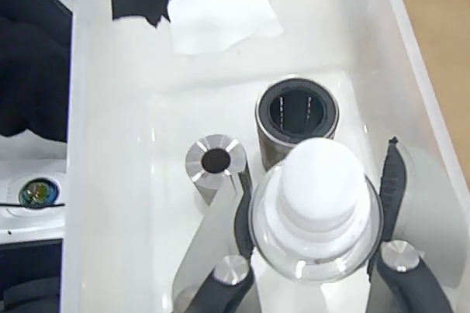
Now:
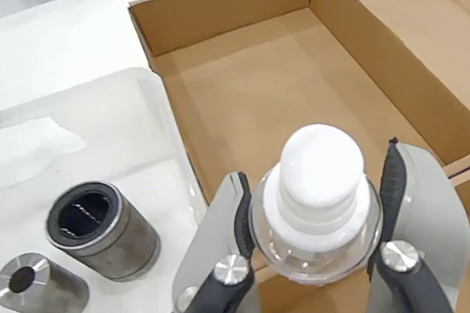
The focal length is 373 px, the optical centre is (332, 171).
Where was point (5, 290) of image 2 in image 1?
[198, 167]
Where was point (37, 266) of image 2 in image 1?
[231, 151]
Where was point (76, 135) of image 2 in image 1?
[280, 20]
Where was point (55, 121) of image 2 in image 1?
out of view
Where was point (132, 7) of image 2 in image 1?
out of view
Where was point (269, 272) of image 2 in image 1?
out of view
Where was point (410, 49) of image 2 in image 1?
out of view
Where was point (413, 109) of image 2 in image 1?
out of view
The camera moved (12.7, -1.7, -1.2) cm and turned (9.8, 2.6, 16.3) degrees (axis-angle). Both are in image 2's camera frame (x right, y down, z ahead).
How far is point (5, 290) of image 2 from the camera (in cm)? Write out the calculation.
Same point in image 1: (198, 167)
Lens distortion: too large to triangulate
Depth ≈ 22.9 cm
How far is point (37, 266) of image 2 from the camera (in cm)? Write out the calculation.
Same point in image 1: (231, 151)
Lens distortion: too large to triangulate
Depth ≈ 23.8 cm
